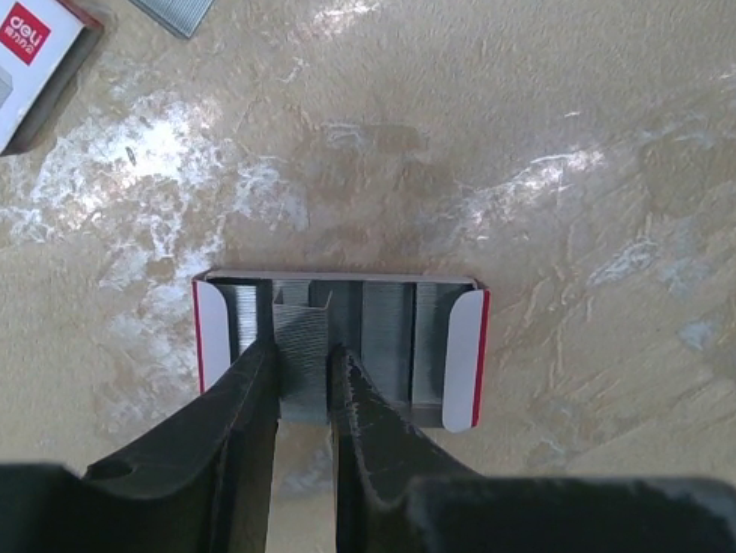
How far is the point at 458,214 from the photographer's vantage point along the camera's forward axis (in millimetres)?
146

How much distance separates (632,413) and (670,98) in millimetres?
81

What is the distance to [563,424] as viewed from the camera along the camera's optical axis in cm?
16.3

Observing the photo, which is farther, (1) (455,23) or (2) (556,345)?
(2) (556,345)

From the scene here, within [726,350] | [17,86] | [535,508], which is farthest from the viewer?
[726,350]

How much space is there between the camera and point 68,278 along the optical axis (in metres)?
0.156

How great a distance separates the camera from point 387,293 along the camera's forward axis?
14.5 cm

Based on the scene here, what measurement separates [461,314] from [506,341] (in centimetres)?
2.0

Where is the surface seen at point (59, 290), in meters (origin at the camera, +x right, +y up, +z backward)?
(-0.085, -0.004, -0.157)

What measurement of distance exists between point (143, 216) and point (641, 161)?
0.124 meters

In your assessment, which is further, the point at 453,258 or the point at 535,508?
the point at 453,258

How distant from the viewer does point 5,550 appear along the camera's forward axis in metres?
0.030

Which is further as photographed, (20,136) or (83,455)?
(83,455)

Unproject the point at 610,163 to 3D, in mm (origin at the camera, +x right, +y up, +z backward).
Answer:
(57, 27, -140)

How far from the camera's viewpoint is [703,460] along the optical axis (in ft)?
0.539

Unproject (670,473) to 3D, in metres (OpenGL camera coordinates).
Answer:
(0.083, -0.054, -0.166)

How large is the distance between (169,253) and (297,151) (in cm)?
4.4

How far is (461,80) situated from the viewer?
13.6 cm

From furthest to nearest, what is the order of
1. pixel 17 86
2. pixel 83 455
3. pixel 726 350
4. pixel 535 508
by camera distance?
pixel 83 455 → pixel 726 350 → pixel 17 86 → pixel 535 508

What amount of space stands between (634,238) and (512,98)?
0.046 metres

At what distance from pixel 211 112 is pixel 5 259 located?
0.073m

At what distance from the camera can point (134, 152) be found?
0.144 m

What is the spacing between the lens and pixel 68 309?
15.9 cm
